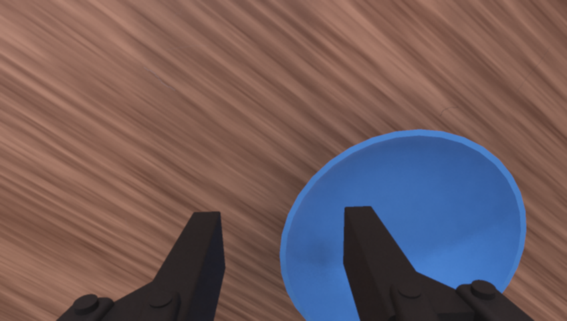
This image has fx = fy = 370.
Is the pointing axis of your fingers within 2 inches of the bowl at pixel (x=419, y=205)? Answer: no
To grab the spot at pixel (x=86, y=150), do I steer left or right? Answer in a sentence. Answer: Relative to the gripper, the spot at pixel (x=86, y=150) is on the left.
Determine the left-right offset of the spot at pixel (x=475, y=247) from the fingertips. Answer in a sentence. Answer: The left/right displacement of the spot at pixel (x=475, y=247) relative to the tool tip is 4.6 inches to the right.
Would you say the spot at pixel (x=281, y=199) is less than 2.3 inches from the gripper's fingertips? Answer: no
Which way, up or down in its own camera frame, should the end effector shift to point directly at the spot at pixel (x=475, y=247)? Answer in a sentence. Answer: For pointing at the spot at pixel (x=475, y=247), the required shift in the wrist image is down.
